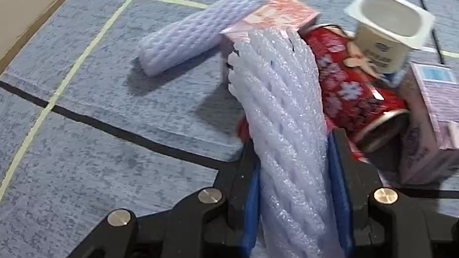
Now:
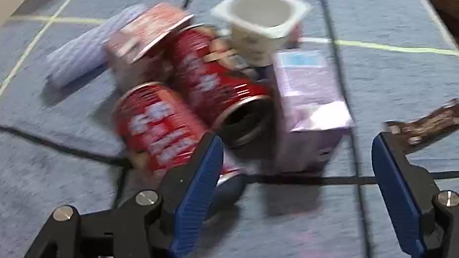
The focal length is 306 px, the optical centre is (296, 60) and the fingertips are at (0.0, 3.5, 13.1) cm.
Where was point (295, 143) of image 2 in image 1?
[437, 159]
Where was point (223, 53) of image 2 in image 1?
[361, 59]
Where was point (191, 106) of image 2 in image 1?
[329, 114]
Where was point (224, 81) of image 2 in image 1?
[368, 91]
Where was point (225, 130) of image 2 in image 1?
[360, 141]
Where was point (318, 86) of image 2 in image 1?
[455, 103]
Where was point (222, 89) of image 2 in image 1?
[367, 99]
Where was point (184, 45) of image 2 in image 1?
[318, 45]
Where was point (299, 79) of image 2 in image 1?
[438, 95]
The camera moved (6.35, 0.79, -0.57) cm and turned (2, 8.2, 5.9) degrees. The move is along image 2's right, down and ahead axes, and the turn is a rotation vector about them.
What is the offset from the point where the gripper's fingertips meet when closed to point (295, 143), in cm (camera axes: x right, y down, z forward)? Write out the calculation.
In image 1: (437, 159)
Lens distortion: too large to triangulate
Estimated depth ≈ 16.8 cm
Right of the camera ≈ 0.0 cm
Down from the camera ≈ 4.7 cm
From the fingertips = (right, down, depth) - fingertips = (0.0, 4.7, 16.8) - (0.0, 3.5, 13.1) = (0.0, 1.2, 3.7) cm
Between the fingers? no
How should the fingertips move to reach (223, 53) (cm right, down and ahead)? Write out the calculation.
In image 1: (361, 59)
Lens distortion: small
Corrected for the turn = (361, 59) rotated by (-2, -8.2, -5.9) degrees = (316, 65)
Parallax in x = 316 - 223 = 93 px
Pixels from centre = 316 - 296 = 20 px
Depth = (focal length × move right - pixels from centre × move ahead) / parallax = (306 × 6.35 - 20 × (-0.57)) / 93 = (1943.1 - (-11.4)) / 93 = 1954.5 / 93 = 21.0 cm
Right of the camera = (x - centre x) × depth / focal length = (223 - 296) × 21.0 / 306 = -5.0 cm
Down from the camera = (y - centre y) × depth / focal length = (53 - 60) × 21.0 / 306 = -0.5 cm
From the fingertips = (right, down, depth) - fingertips = (-5.0, -0.5, 21.0) - (0.0, 3.5, 13.1) = (-5.0, -4.0, 7.9) cm
Between the fingers? no
